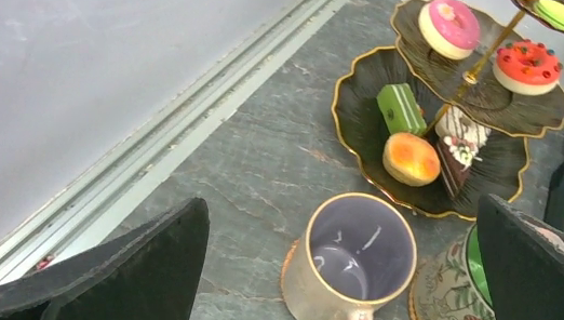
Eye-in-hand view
Using depth, how far is the point at (x=351, y=171) from the point at (x=306, y=157)? I need it in cm.
=> 5.4 cm
Looking at this photo, what's the depth of the point at (x=511, y=196)? I need it in cm.
=> 49.9 cm
Find which of the point at (x=269, y=36) and the point at (x=306, y=157) lies farther from the camera.
=> the point at (x=269, y=36)
How far are the point at (x=269, y=36) and the point at (x=511, y=196) from each other? I need it in cm.
=> 37.4 cm
Can you measure the point at (x=500, y=317) to the point at (x=520, y=140)? I need it in cm.
=> 49.1 cm
